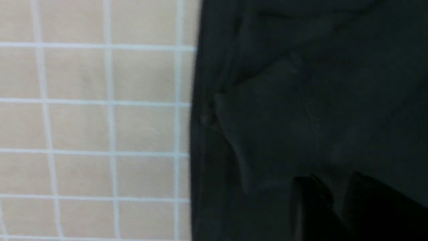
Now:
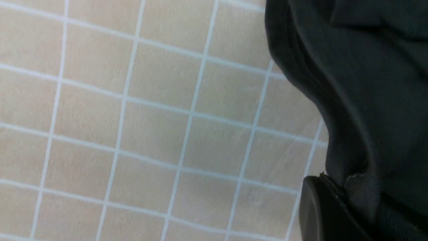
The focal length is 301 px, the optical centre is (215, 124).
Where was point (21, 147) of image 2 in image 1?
out of view
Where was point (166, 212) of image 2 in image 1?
out of view
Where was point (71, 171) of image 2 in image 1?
out of view
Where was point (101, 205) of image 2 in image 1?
out of view
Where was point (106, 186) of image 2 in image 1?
out of view
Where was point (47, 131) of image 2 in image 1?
out of view
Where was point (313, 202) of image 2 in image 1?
on the gripper
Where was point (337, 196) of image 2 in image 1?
on the gripper
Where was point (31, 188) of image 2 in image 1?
out of view
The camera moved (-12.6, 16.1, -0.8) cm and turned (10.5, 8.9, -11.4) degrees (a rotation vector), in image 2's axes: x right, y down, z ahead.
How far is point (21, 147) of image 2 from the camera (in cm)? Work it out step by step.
Match in image 1: out of view, so can't triangulate
Estimated depth: about 22.3 cm
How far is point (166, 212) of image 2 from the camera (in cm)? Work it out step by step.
Match in image 1: out of view, so can't triangulate
Estimated depth: about 23.6 cm
